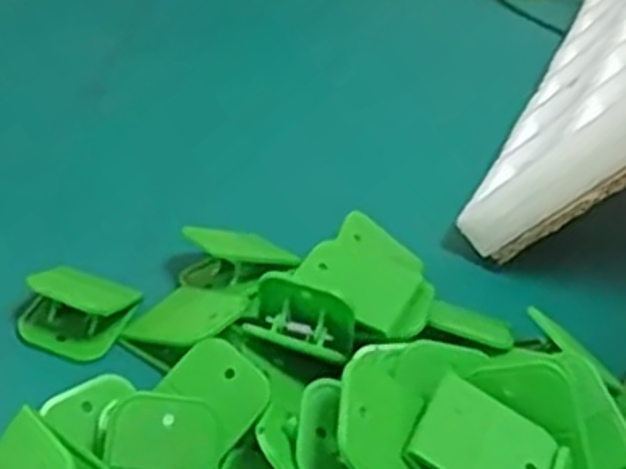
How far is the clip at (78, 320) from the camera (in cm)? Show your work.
Edges: (26, 280), (133, 314)
Physical span: about 5.4 cm
Apparent span = sqrt((133 - 26)^2 + (314 - 280)^2) = 112 px
Focal length: about 980 px
Distance from the camera = focal length * physical span / apparent span = 980 * 5.4 / 112 = 47.2 cm
